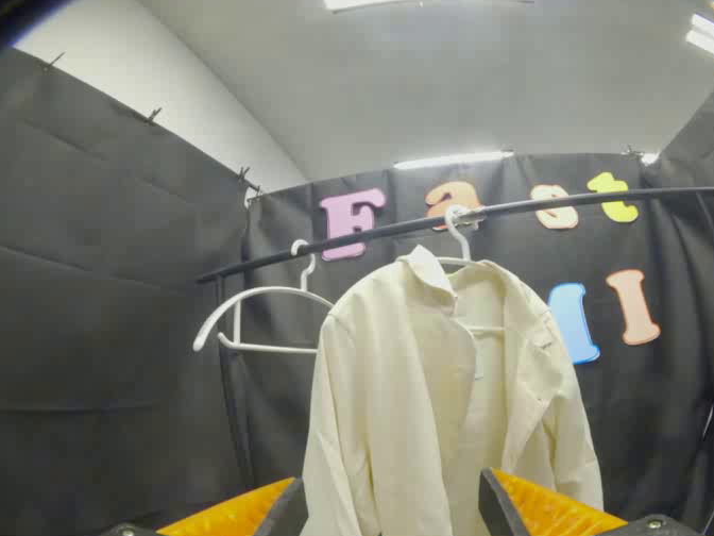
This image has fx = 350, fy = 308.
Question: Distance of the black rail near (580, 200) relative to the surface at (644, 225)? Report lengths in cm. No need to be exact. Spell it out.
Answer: Eighty-five centimetres

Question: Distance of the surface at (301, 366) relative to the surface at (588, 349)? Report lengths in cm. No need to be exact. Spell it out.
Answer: Ninety-four centimetres

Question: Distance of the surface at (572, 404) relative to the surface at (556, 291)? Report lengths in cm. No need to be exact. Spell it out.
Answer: Seventy centimetres

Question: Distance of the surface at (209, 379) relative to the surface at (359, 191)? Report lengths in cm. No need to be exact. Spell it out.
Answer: One hundred two centimetres

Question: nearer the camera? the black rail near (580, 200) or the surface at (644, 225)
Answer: The black rail near (580, 200)

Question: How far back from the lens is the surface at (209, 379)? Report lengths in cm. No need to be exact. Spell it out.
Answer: One hundred one centimetres

